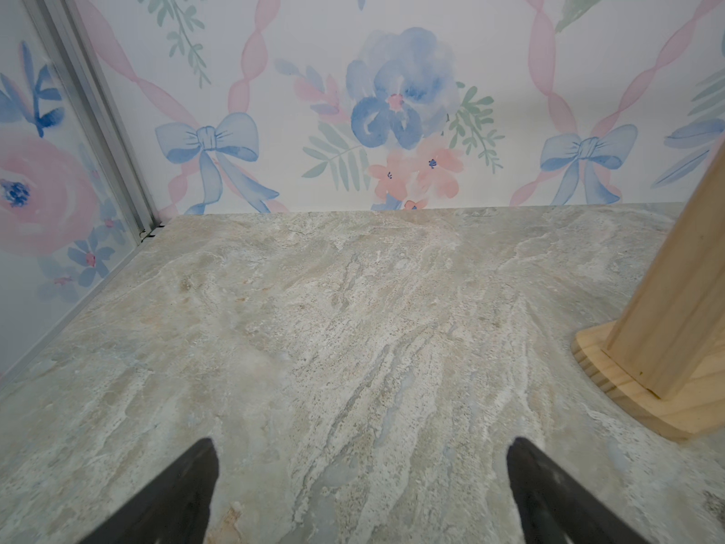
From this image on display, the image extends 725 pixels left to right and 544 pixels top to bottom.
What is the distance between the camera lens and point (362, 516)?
167 millimetres

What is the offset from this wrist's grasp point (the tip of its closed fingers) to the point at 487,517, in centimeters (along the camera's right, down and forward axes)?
(6.9, 7.5, 7.1)

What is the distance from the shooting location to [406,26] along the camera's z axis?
0.382 meters

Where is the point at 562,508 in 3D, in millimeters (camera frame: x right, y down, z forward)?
(46, 50, 68)

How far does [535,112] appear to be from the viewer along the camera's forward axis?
44.4 cm

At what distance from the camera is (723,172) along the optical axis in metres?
0.158

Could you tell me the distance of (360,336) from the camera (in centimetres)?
27.2

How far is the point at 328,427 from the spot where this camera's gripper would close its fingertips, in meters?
0.126

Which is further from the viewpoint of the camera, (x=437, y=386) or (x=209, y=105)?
(x=209, y=105)

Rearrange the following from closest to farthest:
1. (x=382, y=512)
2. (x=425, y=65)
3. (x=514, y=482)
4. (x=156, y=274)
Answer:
(x=514, y=482) → (x=382, y=512) → (x=156, y=274) → (x=425, y=65)

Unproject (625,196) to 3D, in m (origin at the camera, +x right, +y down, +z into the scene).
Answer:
(0.450, -0.120, 0.518)

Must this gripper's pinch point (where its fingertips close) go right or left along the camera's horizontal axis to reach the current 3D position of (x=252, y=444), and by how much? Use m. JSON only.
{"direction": "left", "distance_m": 0.073}

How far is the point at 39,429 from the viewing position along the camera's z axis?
209 millimetres

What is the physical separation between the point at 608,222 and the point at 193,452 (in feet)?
1.805

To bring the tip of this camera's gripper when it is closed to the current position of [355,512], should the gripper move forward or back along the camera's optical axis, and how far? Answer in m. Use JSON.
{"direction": "forward", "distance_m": 0.074}

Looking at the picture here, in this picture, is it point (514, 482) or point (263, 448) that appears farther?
point (263, 448)

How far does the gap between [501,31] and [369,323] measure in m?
0.388

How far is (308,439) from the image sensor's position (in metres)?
0.201

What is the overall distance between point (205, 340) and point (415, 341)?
0.186 m

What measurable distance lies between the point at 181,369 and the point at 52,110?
0.344m

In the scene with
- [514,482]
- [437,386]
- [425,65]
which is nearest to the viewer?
[514,482]

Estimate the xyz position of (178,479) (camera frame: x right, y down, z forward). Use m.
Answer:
(-0.046, 0.048, 0.075)

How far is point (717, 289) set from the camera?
0.169 meters

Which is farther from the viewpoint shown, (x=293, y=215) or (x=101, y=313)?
(x=293, y=215)

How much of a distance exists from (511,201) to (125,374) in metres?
0.547

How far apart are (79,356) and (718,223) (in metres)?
0.451

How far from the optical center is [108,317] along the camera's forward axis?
0.294 meters
